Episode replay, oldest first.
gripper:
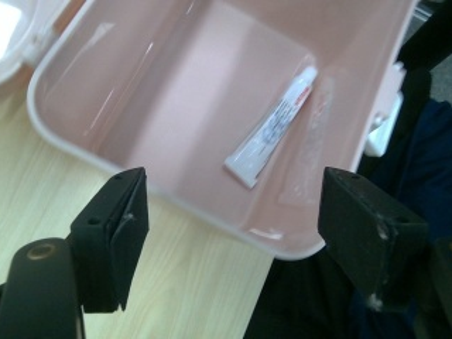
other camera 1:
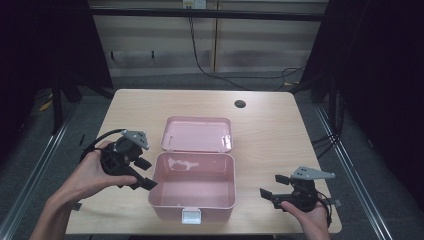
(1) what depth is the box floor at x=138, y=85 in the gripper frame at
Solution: The camera is 10.6 inches from the box floor at x=138, y=85 in the gripper frame.
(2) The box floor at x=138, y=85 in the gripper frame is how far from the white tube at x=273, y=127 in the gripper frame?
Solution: Best guess: 5.0 inches.
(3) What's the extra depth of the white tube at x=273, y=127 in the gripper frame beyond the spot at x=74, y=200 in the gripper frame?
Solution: 1.6 inches.
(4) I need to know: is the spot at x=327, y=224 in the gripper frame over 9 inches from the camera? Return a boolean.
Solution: false
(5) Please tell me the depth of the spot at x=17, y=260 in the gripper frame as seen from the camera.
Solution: 2.4 inches or so.
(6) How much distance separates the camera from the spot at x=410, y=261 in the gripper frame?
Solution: Approximately 2.9 inches.
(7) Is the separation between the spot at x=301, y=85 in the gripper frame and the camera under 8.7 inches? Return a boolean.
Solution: false
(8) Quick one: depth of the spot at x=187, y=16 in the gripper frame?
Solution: Looks like 11.5 inches.
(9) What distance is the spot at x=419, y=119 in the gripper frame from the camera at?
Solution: About 15.3 inches.
